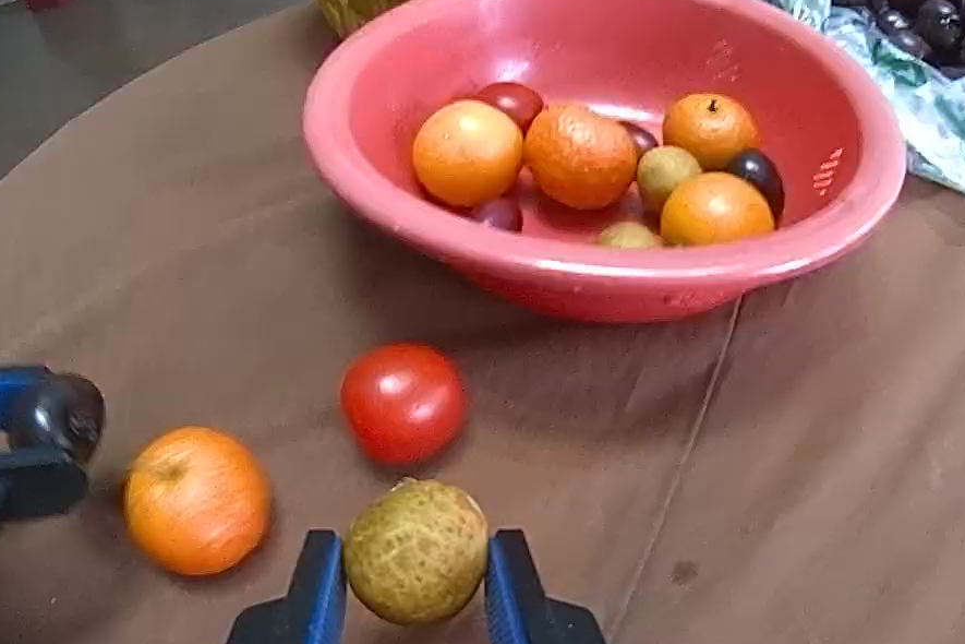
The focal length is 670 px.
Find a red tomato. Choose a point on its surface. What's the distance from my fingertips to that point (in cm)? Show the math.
Where the fingertips would meet: at (419, 565), depth ≈ 12.9 cm
Red tomato: at (400, 394), depth ≈ 16.6 cm
Ahead = object depth − fingertip depth = 16.6 − 12.9 = 3.7 cm
Right of the fingertips ≈ -0.4 cm
Down from the fingertips ≈ -3.3 cm
Distance = √(ahead² + right² + down²) = √(3.7² + (-0.4)² + (-3.3)²) = 5.0 cm
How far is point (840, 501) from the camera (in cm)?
15.2
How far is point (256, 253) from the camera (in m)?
0.246
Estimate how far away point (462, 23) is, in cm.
24.4
